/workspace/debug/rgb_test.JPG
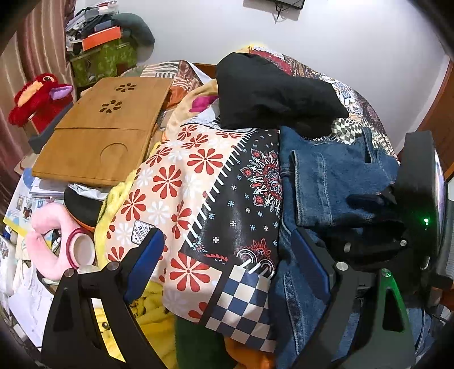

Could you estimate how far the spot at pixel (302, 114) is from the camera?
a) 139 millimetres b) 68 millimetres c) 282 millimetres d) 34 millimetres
c) 282 millimetres

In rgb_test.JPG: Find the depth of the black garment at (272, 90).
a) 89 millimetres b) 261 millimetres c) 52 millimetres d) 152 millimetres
b) 261 millimetres

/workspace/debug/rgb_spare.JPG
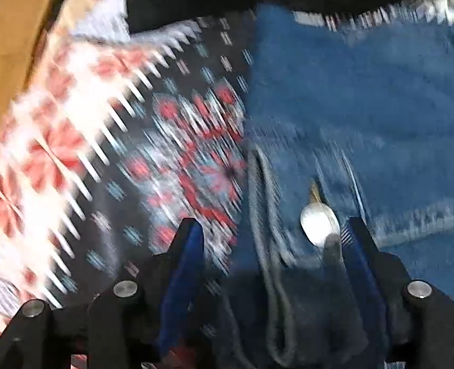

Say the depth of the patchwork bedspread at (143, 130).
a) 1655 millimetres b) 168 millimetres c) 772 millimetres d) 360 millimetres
b) 168 millimetres

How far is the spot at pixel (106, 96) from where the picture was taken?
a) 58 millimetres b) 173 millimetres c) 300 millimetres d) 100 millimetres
b) 173 millimetres

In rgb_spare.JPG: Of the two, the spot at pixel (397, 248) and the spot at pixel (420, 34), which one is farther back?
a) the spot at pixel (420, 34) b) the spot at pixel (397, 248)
a) the spot at pixel (420, 34)

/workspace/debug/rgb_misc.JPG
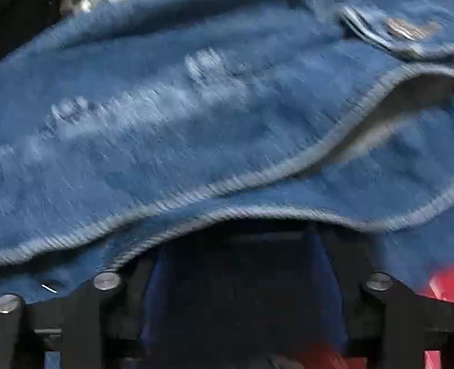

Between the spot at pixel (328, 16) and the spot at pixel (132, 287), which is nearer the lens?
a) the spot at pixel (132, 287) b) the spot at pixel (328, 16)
a) the spot at pixel (132, 287)

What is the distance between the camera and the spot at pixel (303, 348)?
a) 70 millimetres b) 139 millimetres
b) 139 millimetres

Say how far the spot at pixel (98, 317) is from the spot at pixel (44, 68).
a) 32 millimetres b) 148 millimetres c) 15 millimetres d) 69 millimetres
b) 148 millimetres

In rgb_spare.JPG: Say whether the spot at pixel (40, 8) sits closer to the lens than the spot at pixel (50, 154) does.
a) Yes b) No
b) No

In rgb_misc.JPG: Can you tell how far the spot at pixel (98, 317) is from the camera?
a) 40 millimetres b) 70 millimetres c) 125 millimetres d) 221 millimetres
b) 70 millimetres

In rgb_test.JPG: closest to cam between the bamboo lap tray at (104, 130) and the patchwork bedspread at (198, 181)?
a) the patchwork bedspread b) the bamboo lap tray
a) the patchwork bedspread

